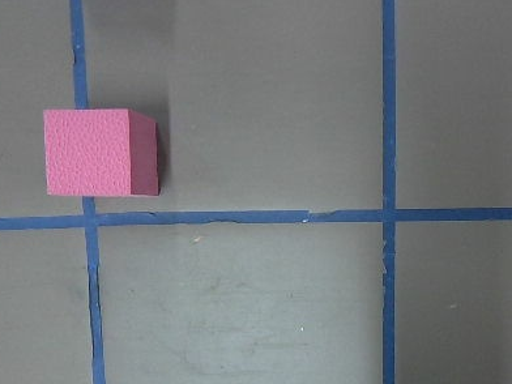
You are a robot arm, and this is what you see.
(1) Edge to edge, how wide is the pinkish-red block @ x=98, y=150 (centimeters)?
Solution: about 7.7 cm
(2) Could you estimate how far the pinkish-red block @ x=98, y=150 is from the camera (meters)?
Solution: about 0.426 m
